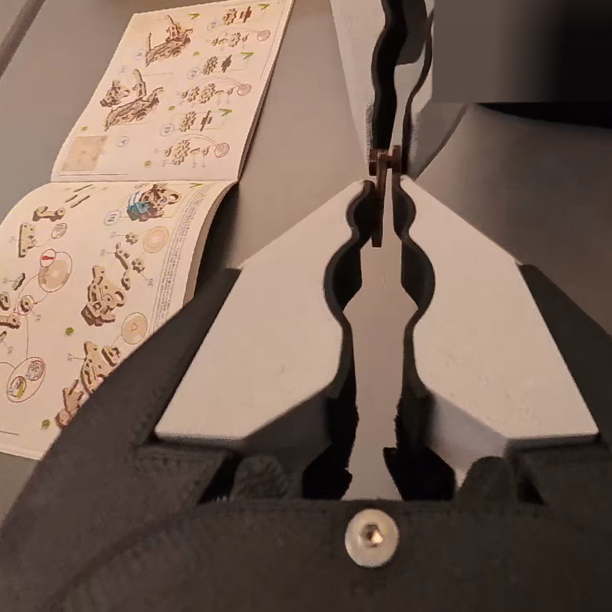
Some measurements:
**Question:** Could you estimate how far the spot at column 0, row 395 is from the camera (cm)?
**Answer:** About 27.5 cm.

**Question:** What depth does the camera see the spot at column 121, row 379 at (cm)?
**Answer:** About 8.3 cm.

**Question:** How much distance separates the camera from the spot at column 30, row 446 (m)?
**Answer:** About 0.261 m.

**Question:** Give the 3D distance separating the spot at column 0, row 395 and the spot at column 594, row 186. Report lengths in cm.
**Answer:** About 30.8 cm.

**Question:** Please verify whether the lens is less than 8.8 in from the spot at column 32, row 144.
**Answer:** No.

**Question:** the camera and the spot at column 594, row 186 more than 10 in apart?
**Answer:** No.

